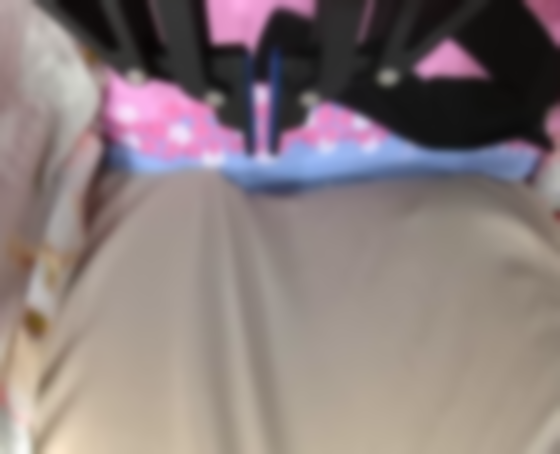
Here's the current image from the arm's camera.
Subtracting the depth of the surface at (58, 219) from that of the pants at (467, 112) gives 16 centimetres.
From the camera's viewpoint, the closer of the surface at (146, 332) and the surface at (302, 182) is the surface at (146, 332).
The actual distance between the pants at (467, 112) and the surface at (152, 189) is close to 70 centimetres.
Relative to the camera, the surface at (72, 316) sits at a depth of 26 centimetres.
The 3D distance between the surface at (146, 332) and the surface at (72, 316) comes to 13 centimetres.
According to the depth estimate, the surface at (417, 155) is 55 centimetres from the camera.
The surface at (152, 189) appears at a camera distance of 44 centimetres.
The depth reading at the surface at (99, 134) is 36 centimetres.
